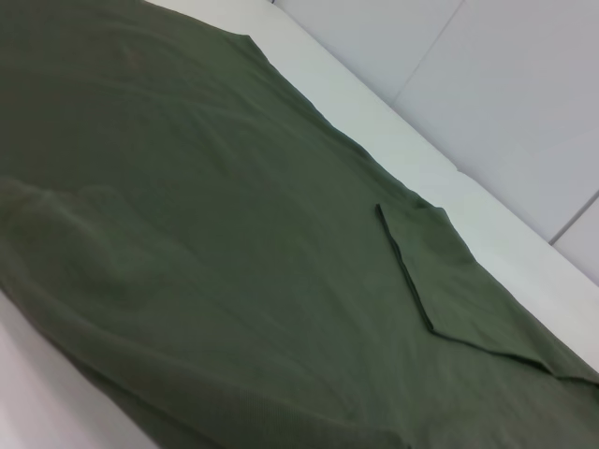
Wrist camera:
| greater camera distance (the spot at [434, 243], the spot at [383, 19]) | spot at [383, 19] |
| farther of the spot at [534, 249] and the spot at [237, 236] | spot at [534, 249] |
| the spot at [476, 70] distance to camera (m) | 0.979 |
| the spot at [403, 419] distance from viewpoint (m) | 0.318 |
